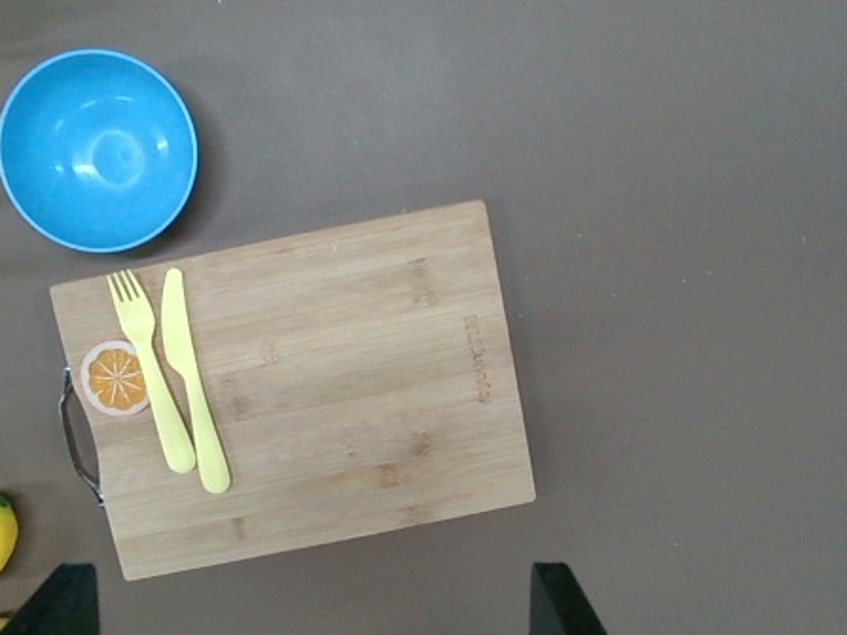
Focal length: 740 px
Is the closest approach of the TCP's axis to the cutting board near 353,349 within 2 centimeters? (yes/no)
yes
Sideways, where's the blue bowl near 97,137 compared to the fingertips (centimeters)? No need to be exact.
left 18 centimeters
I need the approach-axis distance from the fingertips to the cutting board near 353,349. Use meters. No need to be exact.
~0.39 meters
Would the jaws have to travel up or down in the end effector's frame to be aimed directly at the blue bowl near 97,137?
up
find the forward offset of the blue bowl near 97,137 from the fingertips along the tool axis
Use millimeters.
~380 millimeters
